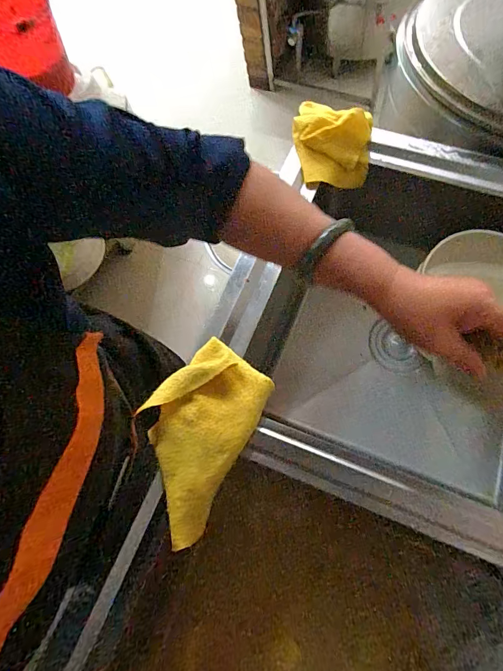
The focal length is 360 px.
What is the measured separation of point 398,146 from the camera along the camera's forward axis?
566 mm

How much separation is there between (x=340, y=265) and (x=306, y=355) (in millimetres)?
426

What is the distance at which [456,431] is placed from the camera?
2.022 feet

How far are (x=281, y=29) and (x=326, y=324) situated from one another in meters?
1.66

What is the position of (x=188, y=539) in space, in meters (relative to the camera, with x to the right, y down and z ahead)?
(-0.062, 0.222, 0.452)

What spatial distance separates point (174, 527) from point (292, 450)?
0.15m

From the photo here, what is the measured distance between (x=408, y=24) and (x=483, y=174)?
0.38 metres

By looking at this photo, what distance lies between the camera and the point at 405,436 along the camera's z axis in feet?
2.11

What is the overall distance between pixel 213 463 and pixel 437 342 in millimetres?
295

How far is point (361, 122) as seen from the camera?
53.5 cm

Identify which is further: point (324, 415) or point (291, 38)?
point (291, 38)

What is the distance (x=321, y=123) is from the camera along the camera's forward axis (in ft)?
1.80

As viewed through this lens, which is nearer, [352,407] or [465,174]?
[465,174]

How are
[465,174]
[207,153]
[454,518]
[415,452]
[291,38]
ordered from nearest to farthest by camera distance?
1. [207,153]
2. [454,518]
3. [465,174]
4. [415,452]
5. [291,38]

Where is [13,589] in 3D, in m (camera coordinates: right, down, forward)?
(-0.127, 0.136, 0.242)

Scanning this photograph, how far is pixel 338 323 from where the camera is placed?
69.6cm

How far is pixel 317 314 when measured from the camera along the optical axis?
696 millimetres

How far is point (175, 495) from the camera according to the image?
1.492 feet

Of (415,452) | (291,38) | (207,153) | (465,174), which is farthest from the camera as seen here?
(291,38)

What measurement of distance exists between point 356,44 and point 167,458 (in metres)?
2.11

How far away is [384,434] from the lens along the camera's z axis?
2.149 ft

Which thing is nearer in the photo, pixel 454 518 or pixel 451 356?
pixel 451 356

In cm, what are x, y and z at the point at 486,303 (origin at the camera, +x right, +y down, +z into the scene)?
(17.7, -2.3, 24.3)
